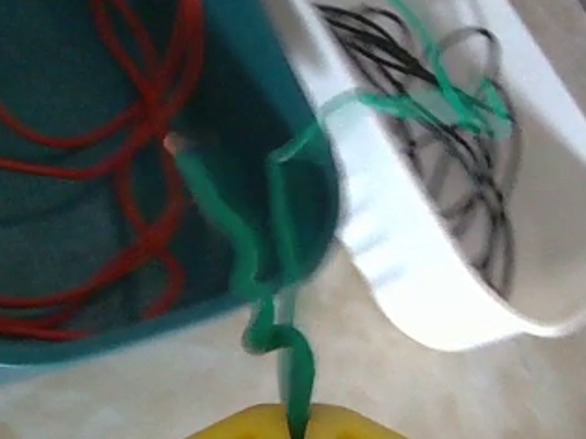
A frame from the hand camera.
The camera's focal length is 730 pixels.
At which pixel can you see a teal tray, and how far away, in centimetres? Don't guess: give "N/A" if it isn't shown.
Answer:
(43, 352), 17.9 cm
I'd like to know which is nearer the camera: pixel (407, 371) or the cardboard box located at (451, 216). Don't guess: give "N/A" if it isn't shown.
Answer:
N/A
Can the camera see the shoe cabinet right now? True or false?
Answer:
False
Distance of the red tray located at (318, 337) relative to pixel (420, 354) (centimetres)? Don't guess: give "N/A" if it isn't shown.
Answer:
N/A
